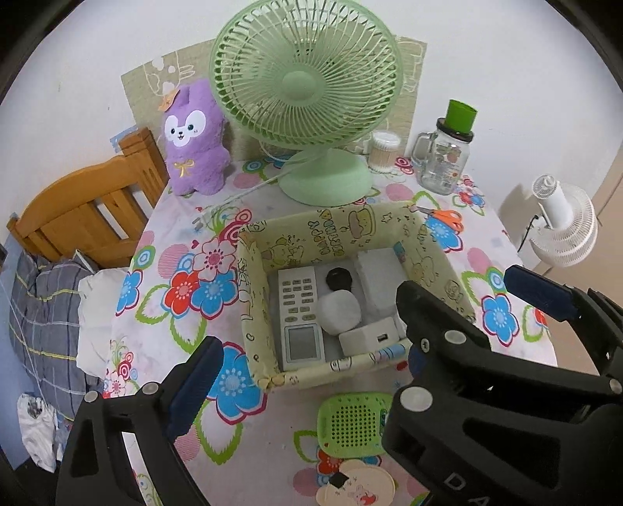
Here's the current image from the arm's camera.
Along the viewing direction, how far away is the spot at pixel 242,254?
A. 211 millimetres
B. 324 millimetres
A
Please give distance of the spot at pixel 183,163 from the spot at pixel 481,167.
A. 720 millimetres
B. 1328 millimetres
A
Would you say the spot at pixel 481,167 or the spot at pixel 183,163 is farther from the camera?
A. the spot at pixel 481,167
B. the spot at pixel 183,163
A
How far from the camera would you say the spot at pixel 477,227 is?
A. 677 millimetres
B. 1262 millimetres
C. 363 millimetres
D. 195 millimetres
C
